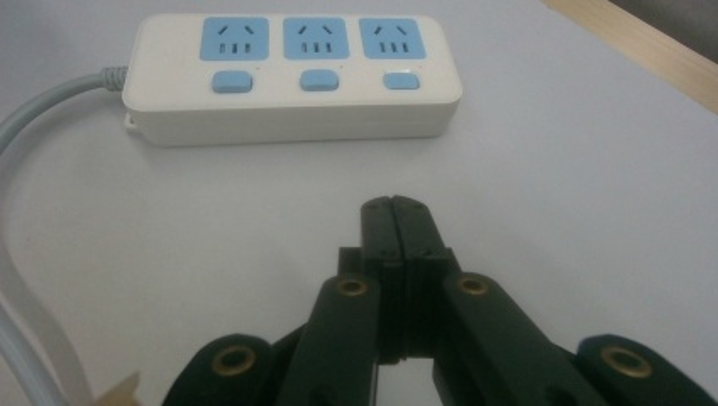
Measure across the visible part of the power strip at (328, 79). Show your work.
True size ≈ 16.6 cm
Opposite edges: (127, 79), (459, 79)
Size in the image = 459 - 127 = 332 px
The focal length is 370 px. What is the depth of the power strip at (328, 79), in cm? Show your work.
Distance = focal length * true size / size in the image = 370 * 16.6 / 332 = 18.5 cm
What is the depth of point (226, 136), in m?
0.19
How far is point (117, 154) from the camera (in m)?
0.19
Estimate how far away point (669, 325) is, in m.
0.17
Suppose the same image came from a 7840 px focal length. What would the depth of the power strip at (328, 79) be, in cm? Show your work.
Distance = focal length * true size / size in the image = 7840 * 16.6 / 332 = 392.0 cm
